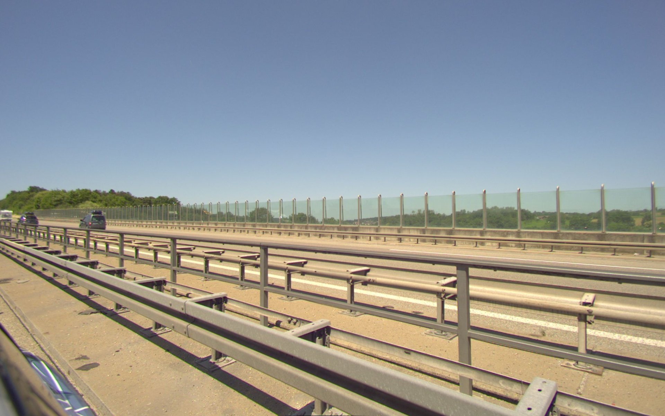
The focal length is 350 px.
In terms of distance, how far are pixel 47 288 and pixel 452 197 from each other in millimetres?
21929

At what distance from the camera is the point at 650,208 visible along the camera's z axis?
17.1 meters

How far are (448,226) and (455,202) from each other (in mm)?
1674

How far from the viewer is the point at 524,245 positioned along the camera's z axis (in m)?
20.4

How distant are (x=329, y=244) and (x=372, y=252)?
784 cm

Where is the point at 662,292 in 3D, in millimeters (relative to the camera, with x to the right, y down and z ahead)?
(7376, 1817, 7602)

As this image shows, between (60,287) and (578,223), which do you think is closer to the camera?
(60,287)

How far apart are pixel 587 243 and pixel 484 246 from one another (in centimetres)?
552

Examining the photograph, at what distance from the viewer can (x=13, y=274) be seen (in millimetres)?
8171

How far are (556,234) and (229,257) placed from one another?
19202mm

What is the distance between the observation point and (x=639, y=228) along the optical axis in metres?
17.2

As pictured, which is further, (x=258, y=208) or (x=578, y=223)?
(x=258, y=208)

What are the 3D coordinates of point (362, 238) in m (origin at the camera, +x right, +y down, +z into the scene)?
(2.90, 2.51, 28.26)

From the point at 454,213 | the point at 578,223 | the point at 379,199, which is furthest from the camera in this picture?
the point at 379,199

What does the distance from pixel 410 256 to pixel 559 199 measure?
401 inches

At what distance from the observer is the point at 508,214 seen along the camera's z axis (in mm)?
21252

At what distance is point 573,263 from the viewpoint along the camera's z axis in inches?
540

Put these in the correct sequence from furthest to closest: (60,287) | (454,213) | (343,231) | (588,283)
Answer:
(343,231) > (454,213) > (588,283) > (60,287)

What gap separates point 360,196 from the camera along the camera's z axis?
94.9 feet

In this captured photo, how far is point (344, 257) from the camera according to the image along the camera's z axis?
14776mm

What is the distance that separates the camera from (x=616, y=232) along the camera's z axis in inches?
702

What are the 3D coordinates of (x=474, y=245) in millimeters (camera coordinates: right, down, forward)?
(9499, 2458, 22309)

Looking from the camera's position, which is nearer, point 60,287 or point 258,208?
point 60,287
